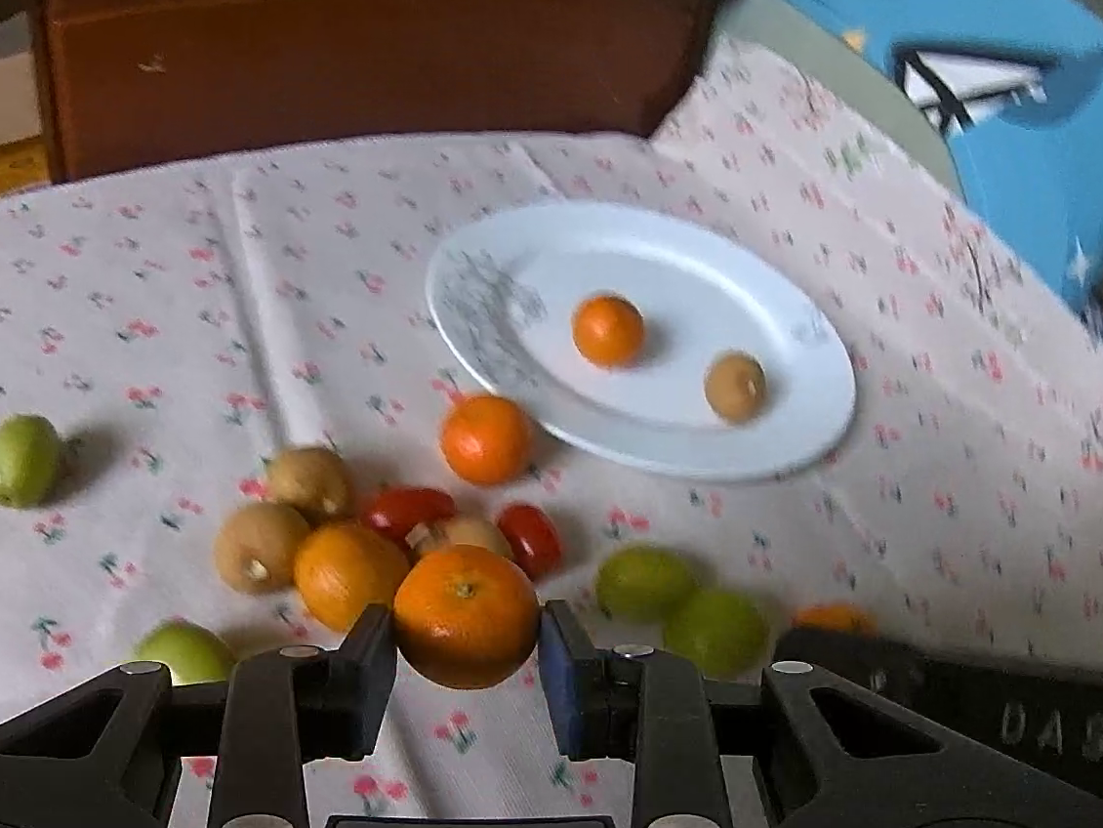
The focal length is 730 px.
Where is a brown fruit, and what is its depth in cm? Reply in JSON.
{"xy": [736, 386], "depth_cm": 27.8}
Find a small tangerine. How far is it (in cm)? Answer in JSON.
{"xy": [609, 329], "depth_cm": 28.9}
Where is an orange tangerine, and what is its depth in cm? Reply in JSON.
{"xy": [468, 615], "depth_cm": 13.8}
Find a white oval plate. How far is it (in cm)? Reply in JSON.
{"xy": [677, 259], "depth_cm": 37.7}
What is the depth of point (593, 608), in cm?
22.3
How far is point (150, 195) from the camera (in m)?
0.368
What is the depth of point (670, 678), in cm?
9.4
